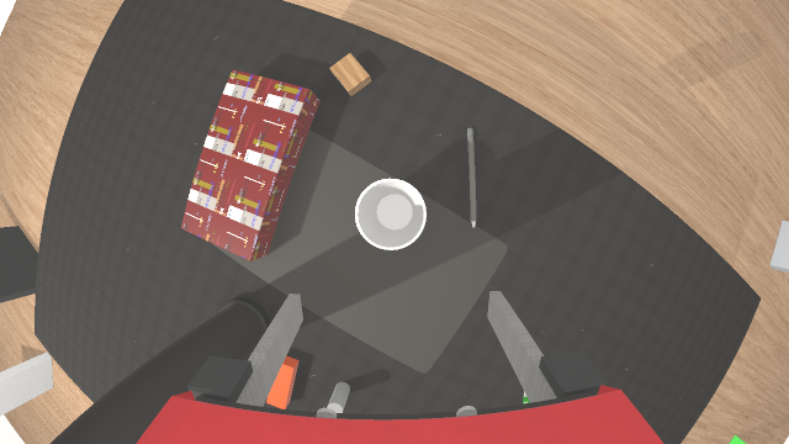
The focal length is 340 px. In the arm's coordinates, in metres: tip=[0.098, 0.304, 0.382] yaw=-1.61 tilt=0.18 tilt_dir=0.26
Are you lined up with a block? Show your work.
Block: pixel (350, 74)
Spot straight below the gripper: (406, 239)
Error right in the picture ≈ -0.069 m
Error up in the picture ≈ 0.217 m
Picture right, in the arm's axes = (cos(yaw), sin(yaw)) = (cos(-1.61), sin(-1.61)) = (-0.039, -0.999)
Picture up, in the arm's axes = (-sin(yaw), cos(yaw)) = (0.999, -0.039)
Move = error right * picture right + error up * picture up = -0.069 * (-0.039, -0.999) + 0.217 * (0.999, -0.039) = (0.219, 0.060) m
Goal = tip + move = (0.098, 0.304) + (0.219, 0.060) = (0.317, 0.364) m
Distance to move = sqrt(0.219^2 + 0.060^2) = 0.227 m
Lined up (within 0.02 m)? 0.227 >= 0.02, so no
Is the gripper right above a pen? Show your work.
Pen: pixel (471, 176)
Spot straight below the gripper: (406, 239)
Error right in the picture ≈ 0.086 m
Error up in the picture ≈ 0.080 m
Picture right, in the arm's axes = (cos(yaw), sin(yaw)) = (cos(-1.61), sin(-1.61)) = (-0.039, -0.999)
Picture up, in the arm's axes = (-sin(yaw), cos(yaw)) = (0.999, -0.039)
Move = error right * picture right + error up * picture up = 0.086 * (-0.039, -0.999) + 0.080 * (0.999, -0.039) = (0.077, -0.089) m
Goal = tip + move = (0.098, 0.304) + (0.077, -0.089) = (0.175, 0.215) m
Distance to move = sqrt(0.077^2 + (-0.089)^2) = 0.118 m
Lined up (within 0.02 m)? 0.118 >= 0.02, so no
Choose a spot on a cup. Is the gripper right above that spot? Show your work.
Cup: pixel (390, 213)
Spot straight below the gripper: (406, 239)
Error right in the picture ≈ -0.020 m
Error up in the picture ≈ 0.033 m
Picture right, in the arm's axes = (cos(yaw), sin(yaw)) = (cos(-1.61), sin(-1.61)) = (-0.039, -0.999)
Picture up, in the arm's axes = (-sin(yaw), cos(yaw)) = (0.999, -0.039)
Move = error right * picture right + error up * picture up = -0.020 * (-0.039, -0.999) + 0.033 * (0.999, -0.039) = (0.034, 0.019) m
Goal = tip + move = (0.098, 0.304) + (0.034, 0.019) = (0.132, 0.323) m
Distance to move = sqrt(0.034^2 + 0.019^2) = 0.039 m
Lined up (within 0.02 m)? 0.039 >= 0.02, so no
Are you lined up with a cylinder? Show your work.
Cylinder: pixel (339, 397)
Spot straight below the gripper: (406, 239)
Error right in the picture ≈ -0.091 m
Error up in the picture ≈ -0.216 m
Picture right, in the arm's axes = (cos(yaw), sin(yaw)) = (cos(-1.61), sin(-1.61)) = (-0.039, -0.999)
Picture up, in the arm's axes = (-sin(yaw), cos(yaw)) = (0.999, -0.039)
Move = error right * picture right + error up * picture up = -0.091 * (-0.039, -0.999) + (-0.216) * (0.999, -0.039) = (-0.212, 0.099) m
Goal = tip + move = (0.098, 0.304) + (-0.212, 0.099) = (-0.114, 0.403) m
Distance to move = sqrt((-0.212)^2 + 0.099^2) = 0.234 m
Lined up (within 0.02 m)? 0.234 >= 0.02, so no
